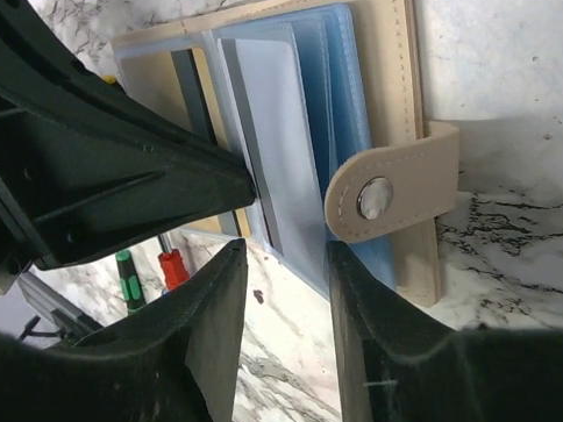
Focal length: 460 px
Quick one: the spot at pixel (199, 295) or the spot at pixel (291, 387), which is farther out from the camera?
Out of the spot at pixel (291, 387) and the spot at pixel (199, 295), the one further from the camera is the spot at pixel (291, 387).
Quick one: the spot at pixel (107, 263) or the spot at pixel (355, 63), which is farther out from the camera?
Out of the spot at pixel (355, 63) and the spot at pixel (107, 263), the one further from the camera is the spot at pixel (107, 263).
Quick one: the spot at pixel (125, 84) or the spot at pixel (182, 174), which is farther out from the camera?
Out of the spot at pixel (182, 174) and the spot at pixel (125, 84), the one further from the camera is the spot at pixel (125, 84).
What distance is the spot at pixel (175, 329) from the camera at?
Looking through the camera, the spot at pixel (175, 329) is about 0.080 metres away.
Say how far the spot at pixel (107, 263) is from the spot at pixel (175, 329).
The distance of the spot at pixel (107, 263) from the spot at pixel (175, 329) is about 0.352 metres.
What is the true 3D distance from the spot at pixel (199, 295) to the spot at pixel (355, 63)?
distance from the spot at pixel (199, 295) to the spot at pixel (355, 63) is roughly 0.076 metres
